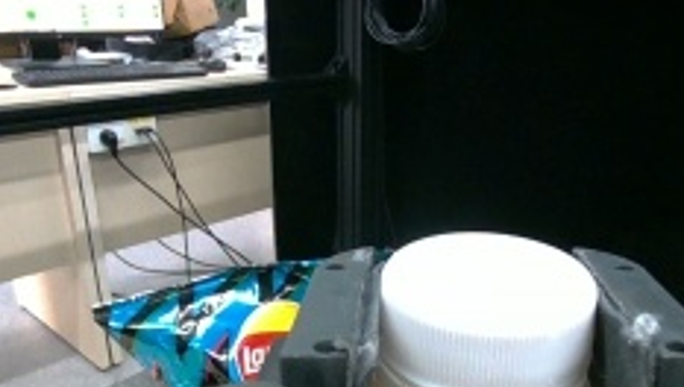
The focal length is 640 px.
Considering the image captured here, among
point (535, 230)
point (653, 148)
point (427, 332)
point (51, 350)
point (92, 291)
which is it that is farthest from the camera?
point (51, 350)

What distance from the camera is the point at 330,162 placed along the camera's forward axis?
1526 mm

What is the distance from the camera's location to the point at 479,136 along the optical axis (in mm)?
1335

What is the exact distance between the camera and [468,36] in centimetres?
130.4

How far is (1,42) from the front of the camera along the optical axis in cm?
175.0

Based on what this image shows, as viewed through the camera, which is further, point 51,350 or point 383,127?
point 51,350

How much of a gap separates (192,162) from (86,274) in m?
0.383

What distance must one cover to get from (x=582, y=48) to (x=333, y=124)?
582 millimetres

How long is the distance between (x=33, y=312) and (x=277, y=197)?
0.947 meters

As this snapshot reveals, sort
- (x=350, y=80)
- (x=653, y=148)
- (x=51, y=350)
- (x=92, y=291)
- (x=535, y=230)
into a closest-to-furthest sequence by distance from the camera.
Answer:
(x=653, y=148), (x=535, y=230), (x=350, y=80), (x=92, y=291), (x=51, y=350)

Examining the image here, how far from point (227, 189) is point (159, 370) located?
153.1 cm

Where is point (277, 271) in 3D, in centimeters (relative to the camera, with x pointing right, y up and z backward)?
(-3.6, -4.5, -36.9)

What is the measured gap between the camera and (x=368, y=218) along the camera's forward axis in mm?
1540

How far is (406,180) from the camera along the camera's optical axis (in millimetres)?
1500

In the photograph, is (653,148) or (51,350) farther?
(51,350)

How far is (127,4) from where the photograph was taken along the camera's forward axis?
6.245ft

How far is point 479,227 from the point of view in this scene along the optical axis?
1384mm

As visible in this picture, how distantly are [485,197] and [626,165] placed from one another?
31.9 cm

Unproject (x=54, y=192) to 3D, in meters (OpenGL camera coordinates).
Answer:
(-0.646, -0.002, -1.547)

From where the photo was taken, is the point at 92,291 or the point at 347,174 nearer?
the point at 347,174

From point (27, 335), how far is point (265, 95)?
111.0 cm

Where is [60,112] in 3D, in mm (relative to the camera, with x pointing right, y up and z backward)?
(-421, 119, -1043)

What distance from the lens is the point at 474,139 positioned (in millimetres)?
1347
